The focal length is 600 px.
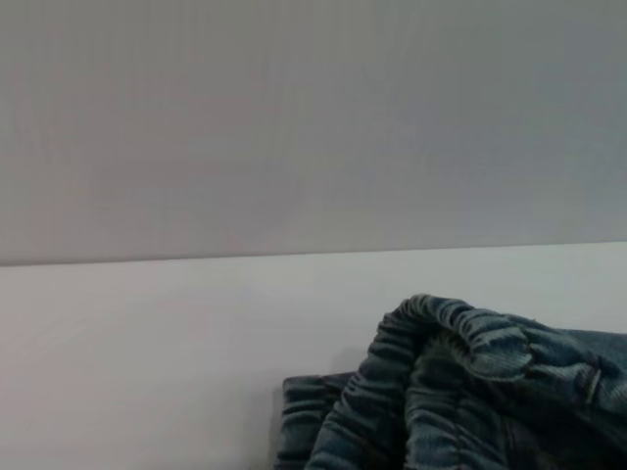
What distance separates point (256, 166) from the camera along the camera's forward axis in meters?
0.324

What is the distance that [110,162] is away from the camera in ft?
1.005

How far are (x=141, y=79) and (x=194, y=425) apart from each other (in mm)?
164

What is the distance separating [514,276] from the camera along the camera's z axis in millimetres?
393

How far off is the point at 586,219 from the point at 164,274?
0.278m

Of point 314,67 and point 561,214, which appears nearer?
point 314,67

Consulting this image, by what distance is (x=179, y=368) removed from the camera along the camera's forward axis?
0.309 meters

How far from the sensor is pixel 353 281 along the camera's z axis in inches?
14.68

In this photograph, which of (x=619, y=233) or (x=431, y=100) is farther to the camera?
(x=619, y=233)

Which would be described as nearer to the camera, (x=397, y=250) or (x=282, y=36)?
(x=282, y=36)

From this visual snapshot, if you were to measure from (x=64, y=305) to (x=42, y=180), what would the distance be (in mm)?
69

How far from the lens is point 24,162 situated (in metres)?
0.298

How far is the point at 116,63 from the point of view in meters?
0.268

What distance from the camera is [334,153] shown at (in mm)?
326

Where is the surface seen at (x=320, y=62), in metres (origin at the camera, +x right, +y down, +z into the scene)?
(0.006, -0.083, 0.284)

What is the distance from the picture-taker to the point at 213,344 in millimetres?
323

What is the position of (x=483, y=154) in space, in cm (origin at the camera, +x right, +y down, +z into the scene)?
(10.1, -4.8, 34.4)

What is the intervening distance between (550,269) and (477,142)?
0.119m

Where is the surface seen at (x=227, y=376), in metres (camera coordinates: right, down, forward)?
(-0.041, 0.072, 0.309)

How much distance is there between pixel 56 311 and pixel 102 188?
0.071 m

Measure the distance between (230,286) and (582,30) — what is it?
23.1 cm
